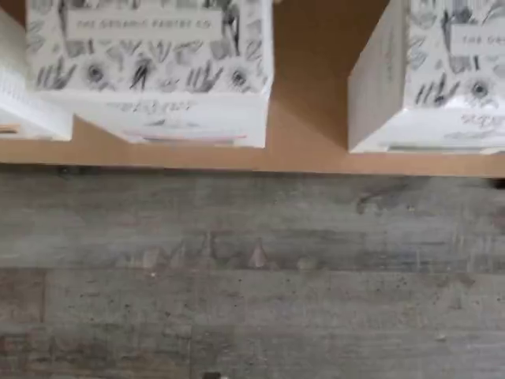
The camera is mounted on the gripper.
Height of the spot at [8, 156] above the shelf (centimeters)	0.0
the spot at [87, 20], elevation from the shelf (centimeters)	18.6
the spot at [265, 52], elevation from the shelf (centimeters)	18.4
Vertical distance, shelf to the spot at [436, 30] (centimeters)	18.7
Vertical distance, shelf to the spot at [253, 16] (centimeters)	18.7
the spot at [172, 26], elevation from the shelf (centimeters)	18.6
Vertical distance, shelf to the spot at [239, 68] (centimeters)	18.5
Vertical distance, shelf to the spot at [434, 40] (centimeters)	18.7
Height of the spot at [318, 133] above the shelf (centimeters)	0.0
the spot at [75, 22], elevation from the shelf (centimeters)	18.6
